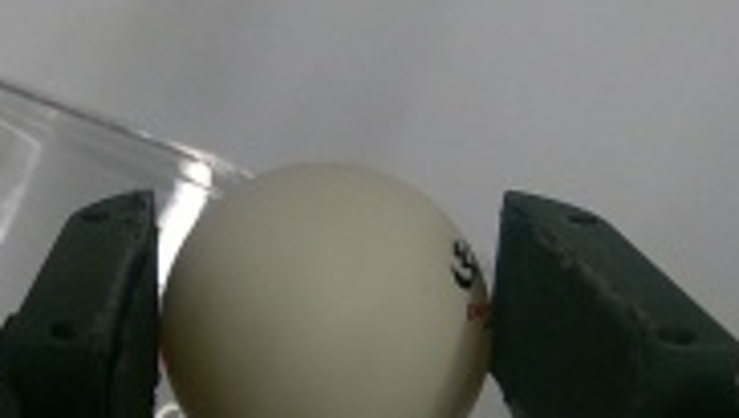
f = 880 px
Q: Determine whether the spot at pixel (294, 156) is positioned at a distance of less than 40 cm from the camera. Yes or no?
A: Yes.
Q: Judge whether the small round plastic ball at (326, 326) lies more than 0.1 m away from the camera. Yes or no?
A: No.
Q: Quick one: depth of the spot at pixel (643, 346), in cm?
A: 7.5 cm or so.
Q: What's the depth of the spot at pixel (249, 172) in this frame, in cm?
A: Somewhere near 29.7 cm.
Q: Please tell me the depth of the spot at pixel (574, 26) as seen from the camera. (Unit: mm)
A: That's 291 mm.
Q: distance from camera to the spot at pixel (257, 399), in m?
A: 0.085 m from the camera.
